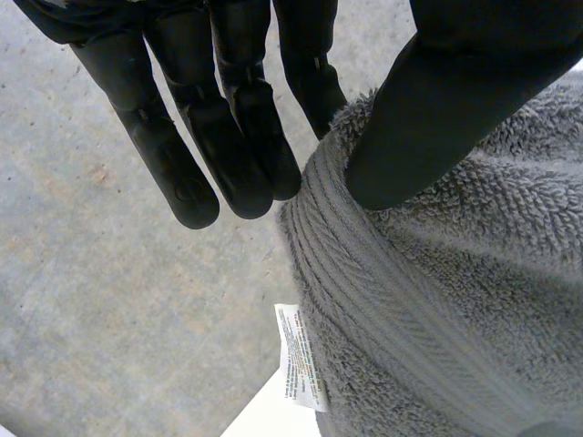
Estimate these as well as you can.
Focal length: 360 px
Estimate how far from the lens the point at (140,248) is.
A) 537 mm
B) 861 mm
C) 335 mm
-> A
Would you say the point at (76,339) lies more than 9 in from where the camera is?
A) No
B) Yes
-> B
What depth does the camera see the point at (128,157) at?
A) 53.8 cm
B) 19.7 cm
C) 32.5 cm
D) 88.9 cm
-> A
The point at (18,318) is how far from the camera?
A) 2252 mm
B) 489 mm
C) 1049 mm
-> B
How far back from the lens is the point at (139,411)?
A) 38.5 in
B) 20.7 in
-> B
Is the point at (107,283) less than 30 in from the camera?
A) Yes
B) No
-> A
